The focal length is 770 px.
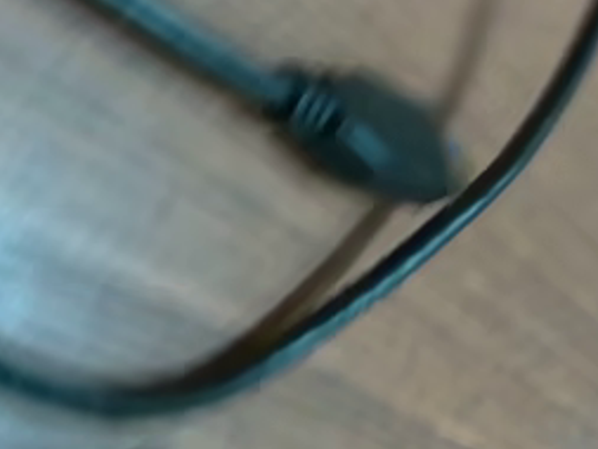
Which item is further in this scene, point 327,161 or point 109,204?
point 327,161

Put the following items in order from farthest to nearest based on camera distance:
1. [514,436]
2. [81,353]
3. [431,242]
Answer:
1. [514,436]
2. [431,242]
3. [81,353]

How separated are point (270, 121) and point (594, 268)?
0.382 ft

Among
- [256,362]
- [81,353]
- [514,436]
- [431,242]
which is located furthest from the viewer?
[514,436]

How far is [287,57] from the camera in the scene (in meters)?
0.117

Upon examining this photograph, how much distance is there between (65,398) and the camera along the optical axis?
8.8cm

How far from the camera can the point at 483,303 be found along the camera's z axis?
16.1 cm

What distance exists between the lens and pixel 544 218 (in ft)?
0.593

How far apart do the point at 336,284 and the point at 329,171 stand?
0.71 inches

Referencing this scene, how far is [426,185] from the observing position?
0.130m

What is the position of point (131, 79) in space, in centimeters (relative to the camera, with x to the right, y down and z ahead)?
(-2.1, -1.8, 9.6)

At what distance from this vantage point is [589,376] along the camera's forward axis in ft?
0.647

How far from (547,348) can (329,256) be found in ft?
0.262

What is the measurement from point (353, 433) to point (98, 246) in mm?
59

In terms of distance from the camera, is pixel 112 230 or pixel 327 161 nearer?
pixel 112 230

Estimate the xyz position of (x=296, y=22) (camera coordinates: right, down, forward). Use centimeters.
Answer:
(-0.1, -3.1, 11.9)

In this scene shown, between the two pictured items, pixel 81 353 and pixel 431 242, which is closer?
pixel 81 353

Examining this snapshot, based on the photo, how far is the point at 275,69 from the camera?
115mm

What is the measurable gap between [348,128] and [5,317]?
5.8 cm

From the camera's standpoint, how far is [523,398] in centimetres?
17.3

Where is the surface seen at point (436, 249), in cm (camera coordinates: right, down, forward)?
(2.4, 0.5, 14.2)

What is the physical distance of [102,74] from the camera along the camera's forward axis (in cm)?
9.3

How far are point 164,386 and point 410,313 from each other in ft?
0.183
